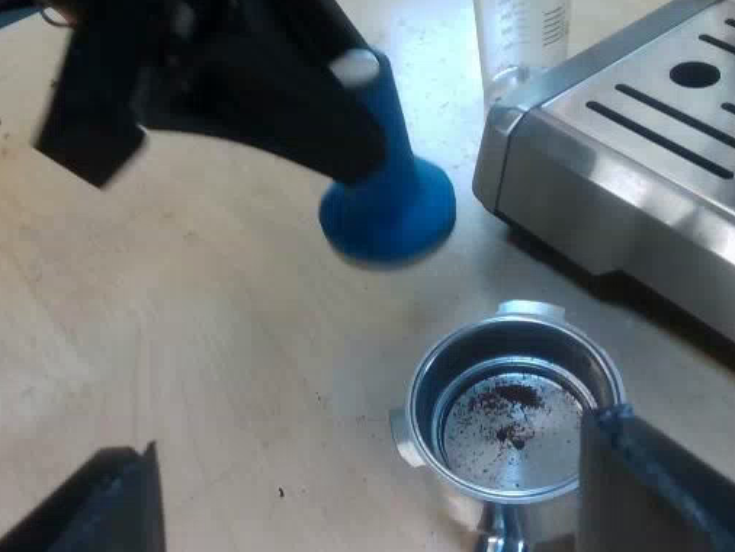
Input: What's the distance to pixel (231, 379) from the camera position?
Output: 34.9 cm
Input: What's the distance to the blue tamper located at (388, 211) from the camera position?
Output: 30.9 cm
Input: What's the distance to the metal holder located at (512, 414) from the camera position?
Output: 26.3 cm
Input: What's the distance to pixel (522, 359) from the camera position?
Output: 26.9 cm
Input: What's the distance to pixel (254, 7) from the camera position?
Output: 24.0 cm
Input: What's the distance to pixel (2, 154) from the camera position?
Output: 49.1 cm
